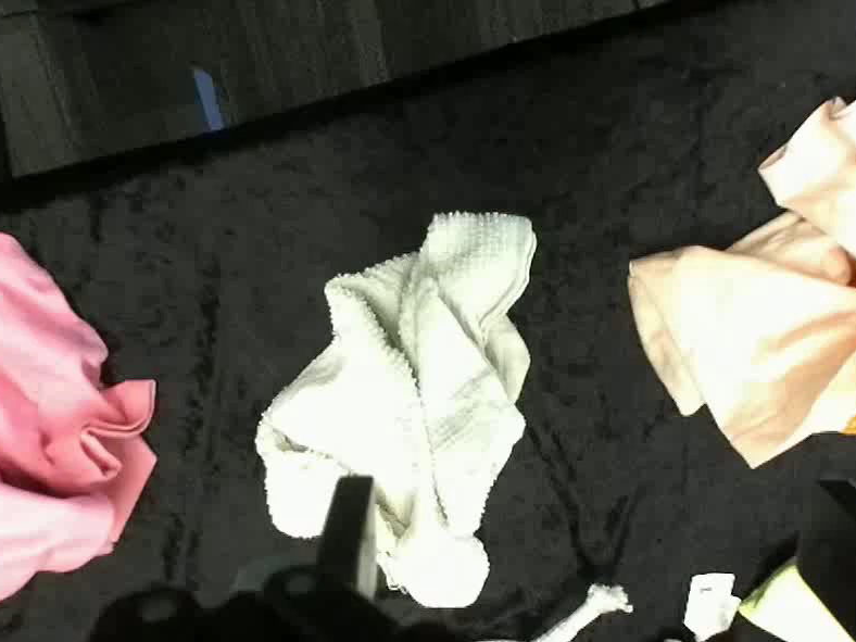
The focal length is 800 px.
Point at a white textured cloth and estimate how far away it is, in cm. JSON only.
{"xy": [397, 414], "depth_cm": 41.5}
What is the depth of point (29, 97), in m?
1.190
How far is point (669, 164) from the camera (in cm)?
45.6
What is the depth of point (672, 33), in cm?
43.2
